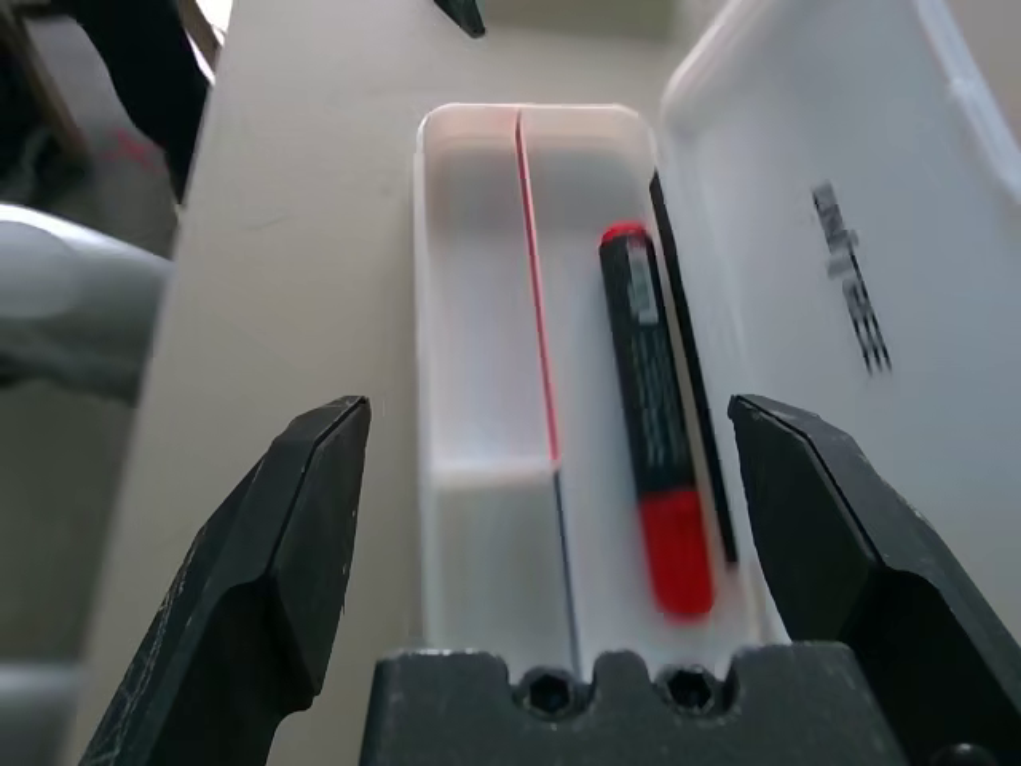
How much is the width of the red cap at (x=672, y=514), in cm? 1.7 cm
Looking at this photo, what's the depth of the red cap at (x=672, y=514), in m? 0.176 m
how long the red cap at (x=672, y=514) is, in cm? 3.4 cm
